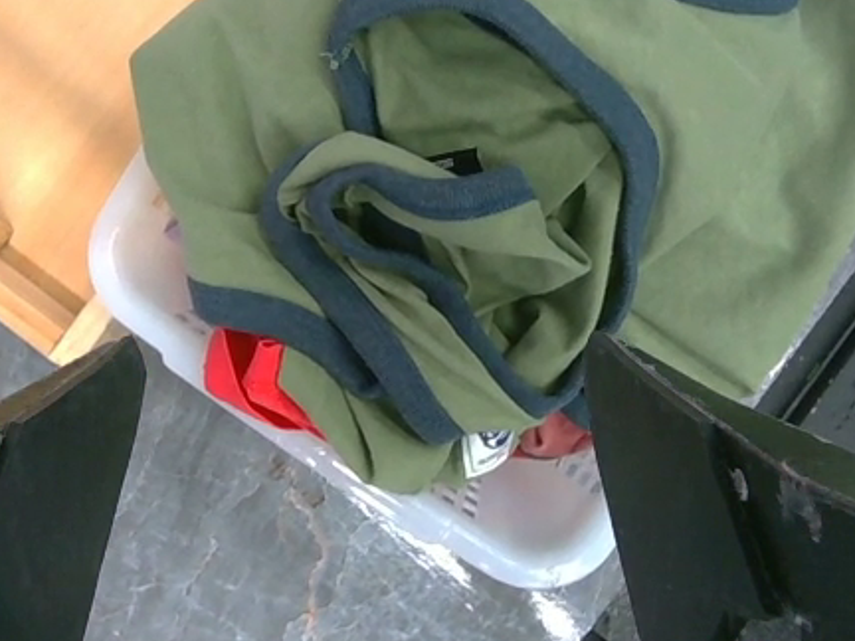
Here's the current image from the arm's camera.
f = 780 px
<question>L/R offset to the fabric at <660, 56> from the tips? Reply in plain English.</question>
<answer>Just about 10.0 cm right.</answer>
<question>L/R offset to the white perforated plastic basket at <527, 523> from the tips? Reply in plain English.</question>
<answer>Just about 7.0 cm right.</answer>
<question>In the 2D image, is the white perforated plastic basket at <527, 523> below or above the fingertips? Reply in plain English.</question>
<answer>In the 2D image, the white perforated plastic basket at <527, 523> is below the fingertips.</answer>
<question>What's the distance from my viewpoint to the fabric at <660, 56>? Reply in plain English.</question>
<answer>Roughly 26.2 cm.</answer>
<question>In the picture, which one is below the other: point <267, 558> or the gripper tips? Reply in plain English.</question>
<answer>Point <267, 558> appears below the gripper tips in the picture.</answer>
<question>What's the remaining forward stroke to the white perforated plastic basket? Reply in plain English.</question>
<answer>I'd say 4.4 cm.</answer>
